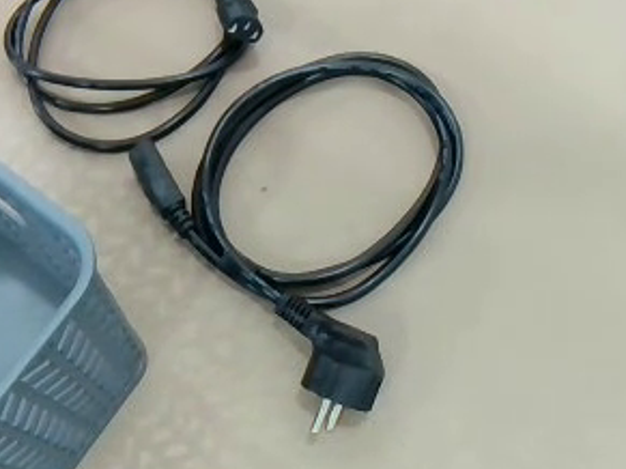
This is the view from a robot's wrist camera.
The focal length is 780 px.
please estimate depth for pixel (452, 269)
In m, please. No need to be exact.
Approx. 0.41 metres
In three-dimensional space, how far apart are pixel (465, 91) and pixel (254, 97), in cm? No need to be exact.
Approx. 12 centimetres
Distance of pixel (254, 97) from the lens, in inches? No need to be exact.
Approx. 17 inches
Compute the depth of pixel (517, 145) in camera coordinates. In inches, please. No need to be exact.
Approx. 17 inches
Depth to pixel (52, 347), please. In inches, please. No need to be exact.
Approx. 11 inches
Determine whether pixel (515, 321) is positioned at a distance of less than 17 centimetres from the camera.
No
